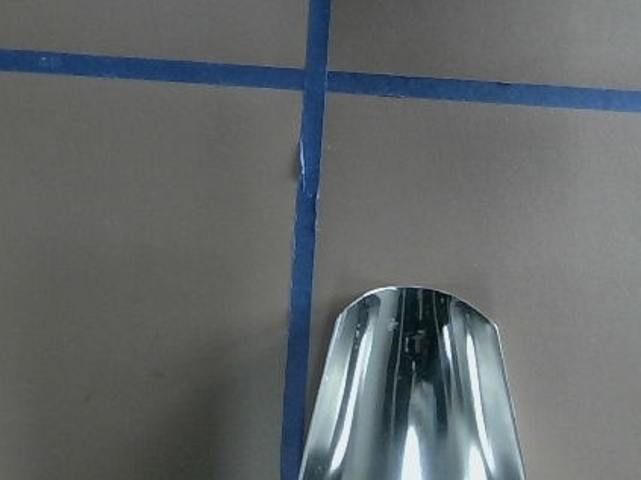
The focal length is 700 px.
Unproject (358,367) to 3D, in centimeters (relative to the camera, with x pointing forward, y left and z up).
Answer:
(31.0, -1.7, -5.6)

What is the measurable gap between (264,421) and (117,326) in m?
0.080

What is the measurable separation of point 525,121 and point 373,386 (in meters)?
0.141

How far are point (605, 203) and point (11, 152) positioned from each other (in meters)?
0.275

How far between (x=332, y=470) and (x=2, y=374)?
154 mm

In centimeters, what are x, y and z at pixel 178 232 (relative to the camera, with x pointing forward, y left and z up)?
(32.5, 6.5, 0.4)

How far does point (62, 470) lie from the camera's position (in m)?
0.327

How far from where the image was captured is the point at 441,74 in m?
0.323

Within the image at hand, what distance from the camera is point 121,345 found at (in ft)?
1.068

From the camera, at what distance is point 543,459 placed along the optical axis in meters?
0.325

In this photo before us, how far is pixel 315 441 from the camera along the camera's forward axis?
305 millimetres

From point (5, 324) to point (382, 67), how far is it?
0.207 meters

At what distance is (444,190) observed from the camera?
1.060 feet

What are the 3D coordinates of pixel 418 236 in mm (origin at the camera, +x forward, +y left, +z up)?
(324, -46, 1)

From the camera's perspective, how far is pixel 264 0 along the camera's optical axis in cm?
32.3

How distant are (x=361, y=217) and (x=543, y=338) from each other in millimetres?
102

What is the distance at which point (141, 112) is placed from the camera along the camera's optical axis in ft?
1.063

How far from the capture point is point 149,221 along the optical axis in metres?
0.325
